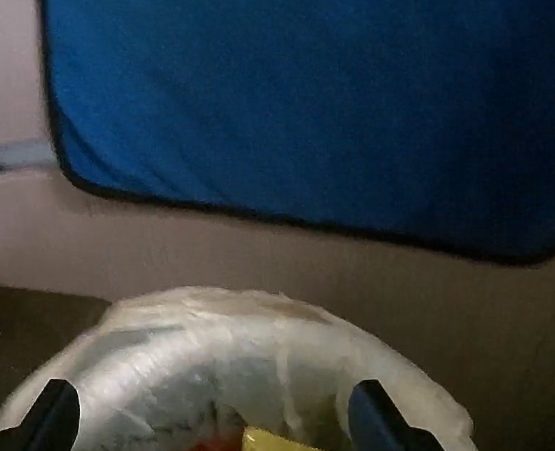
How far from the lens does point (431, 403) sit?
206 mm

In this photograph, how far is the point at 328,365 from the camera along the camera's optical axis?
0.820ft

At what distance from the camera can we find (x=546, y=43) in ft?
0.65

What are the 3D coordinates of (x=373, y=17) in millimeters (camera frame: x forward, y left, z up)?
(213, -54, 110)

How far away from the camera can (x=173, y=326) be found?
266mm

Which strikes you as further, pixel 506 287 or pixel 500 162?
pixel 506 287

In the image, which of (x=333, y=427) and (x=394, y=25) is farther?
(x=333, y=427)

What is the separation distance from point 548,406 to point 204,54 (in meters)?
0.40

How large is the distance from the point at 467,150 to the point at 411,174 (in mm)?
38

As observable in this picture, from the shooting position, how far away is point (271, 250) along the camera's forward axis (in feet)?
1.00

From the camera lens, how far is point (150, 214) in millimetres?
307

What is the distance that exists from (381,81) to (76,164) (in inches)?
8.07

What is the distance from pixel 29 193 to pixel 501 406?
1.472 feet

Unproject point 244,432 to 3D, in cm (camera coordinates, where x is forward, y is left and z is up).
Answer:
(25.3, 1.8, -12.8)

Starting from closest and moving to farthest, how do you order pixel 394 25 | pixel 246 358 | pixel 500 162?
pixel 394 25 < pixel 500 162 < pixel 246 358

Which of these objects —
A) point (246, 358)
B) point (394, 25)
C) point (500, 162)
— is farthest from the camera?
point (246, 358)

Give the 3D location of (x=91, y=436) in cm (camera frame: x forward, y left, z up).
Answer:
(20.6, 10.0, -11.5)

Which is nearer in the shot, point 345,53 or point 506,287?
point 345,53

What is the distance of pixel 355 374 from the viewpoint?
23.9 cm

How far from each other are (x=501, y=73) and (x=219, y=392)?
25.7cm

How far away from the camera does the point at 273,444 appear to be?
0.812 ft

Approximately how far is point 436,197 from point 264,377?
15.3 centimetres

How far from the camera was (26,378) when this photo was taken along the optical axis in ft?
0.88
